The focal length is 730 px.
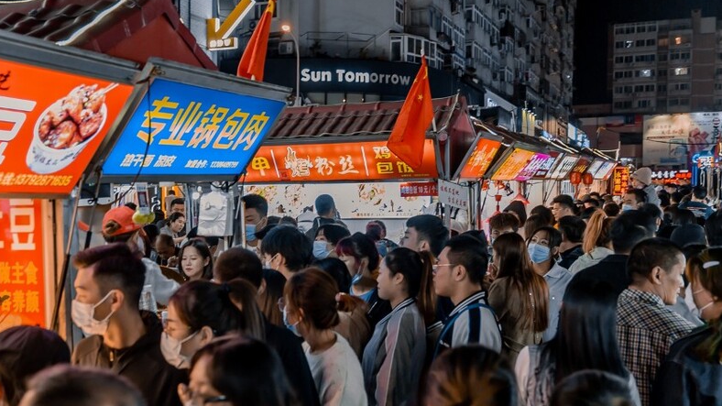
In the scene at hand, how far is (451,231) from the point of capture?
31.9 ft

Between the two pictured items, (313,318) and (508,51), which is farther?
(508,51)

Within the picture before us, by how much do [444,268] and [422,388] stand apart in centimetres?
78

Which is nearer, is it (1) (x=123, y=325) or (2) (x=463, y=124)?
(1) (x=123, y=325)

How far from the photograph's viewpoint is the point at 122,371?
363 centimetres

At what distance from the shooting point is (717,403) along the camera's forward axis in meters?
3.72

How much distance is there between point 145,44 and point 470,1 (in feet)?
144

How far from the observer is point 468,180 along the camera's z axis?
12410 mm

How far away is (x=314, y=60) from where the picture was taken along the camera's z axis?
35.6 meters

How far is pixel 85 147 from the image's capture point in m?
4.77

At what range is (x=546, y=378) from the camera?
12.0 ft

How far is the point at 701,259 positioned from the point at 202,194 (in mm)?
4317

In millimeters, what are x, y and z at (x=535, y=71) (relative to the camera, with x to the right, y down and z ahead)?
(15350, -11562, 65267)

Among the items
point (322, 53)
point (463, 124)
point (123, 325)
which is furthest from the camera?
point (322, 53)

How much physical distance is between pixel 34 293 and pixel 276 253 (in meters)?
1.93

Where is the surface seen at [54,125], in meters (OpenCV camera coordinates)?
(-1.90, -0.48, 4.44)

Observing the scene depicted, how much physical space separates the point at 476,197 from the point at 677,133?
76415 millimetres

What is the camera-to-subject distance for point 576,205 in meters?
17.8

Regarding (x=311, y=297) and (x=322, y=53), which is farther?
(x=322, y=53)

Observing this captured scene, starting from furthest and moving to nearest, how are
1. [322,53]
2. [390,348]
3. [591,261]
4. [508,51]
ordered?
[508,51], [322,53], [591,261], [390,348]

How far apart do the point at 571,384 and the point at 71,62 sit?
127 inches

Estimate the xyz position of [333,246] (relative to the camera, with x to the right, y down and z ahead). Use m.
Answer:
(-0.31, 0.48, 7.96)

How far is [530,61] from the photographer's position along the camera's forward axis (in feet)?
206
